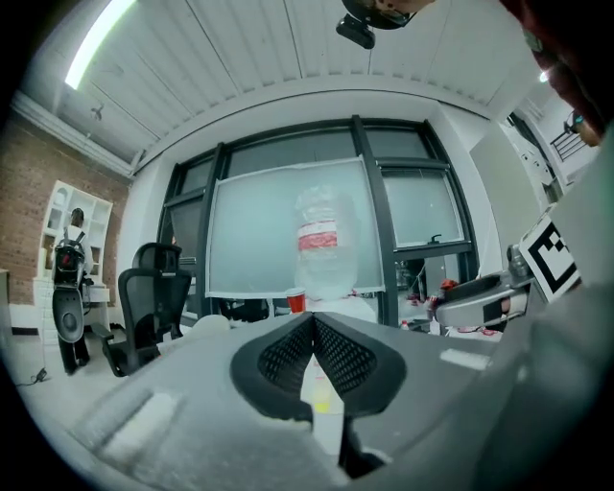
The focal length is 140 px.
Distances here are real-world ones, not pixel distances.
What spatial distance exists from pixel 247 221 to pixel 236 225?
123mm

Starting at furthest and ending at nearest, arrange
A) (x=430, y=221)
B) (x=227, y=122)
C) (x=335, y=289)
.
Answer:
(x=227, y=122) > (x=430, y=221) > (x=335, y=289)

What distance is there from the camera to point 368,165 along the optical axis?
3.697 ft

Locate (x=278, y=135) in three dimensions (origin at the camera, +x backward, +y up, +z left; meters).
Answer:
(-1.463, 1.265, 0.357)

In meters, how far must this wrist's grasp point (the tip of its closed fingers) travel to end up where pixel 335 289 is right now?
0.442

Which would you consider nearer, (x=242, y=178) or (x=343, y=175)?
(x=343, y=175)

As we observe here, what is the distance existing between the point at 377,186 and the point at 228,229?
141.6 cm

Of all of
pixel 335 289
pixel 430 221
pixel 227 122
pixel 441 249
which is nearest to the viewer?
pixel 335 289

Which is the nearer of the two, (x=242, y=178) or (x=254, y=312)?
(x=254, y=312)

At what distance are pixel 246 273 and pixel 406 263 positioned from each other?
156.2 centimetres

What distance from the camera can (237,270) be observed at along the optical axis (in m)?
1.242

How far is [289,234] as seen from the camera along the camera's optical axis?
1.226 m

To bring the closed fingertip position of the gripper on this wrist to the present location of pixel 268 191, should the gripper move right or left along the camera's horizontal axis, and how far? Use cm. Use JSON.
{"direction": "left", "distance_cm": 40.1}

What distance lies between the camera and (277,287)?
1.172 meters

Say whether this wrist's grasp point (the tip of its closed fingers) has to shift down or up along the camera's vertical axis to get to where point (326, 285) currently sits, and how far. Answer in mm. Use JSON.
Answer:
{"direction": "down", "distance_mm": 104}

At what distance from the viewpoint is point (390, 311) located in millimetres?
901

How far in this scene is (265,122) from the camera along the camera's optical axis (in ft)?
4.324

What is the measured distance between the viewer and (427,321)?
102.4 cm

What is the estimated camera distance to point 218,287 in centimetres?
124.5

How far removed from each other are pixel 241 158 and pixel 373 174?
1546mm

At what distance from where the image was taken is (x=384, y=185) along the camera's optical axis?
3.527 ft

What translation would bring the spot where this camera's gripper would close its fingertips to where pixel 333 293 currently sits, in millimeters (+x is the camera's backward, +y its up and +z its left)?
(-419, -143, -85)

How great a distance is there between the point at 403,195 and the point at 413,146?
0.817 m

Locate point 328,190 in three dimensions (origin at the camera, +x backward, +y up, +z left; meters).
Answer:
(-0.544, 0.204, -0.077)

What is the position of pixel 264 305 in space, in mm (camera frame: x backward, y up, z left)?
(-1187, -557, 394)

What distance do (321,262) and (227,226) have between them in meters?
1.203
